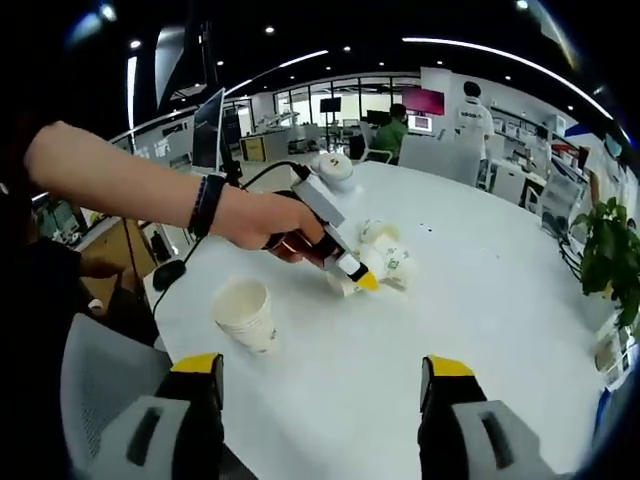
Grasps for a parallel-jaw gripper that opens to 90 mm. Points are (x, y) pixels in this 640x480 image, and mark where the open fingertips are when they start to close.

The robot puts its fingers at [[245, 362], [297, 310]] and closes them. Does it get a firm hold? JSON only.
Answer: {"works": false, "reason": "slips"}

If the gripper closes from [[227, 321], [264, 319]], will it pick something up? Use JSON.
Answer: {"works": false, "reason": "too_narrow"}

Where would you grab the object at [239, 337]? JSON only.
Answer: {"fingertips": [[216, 331], [277, 300]]}

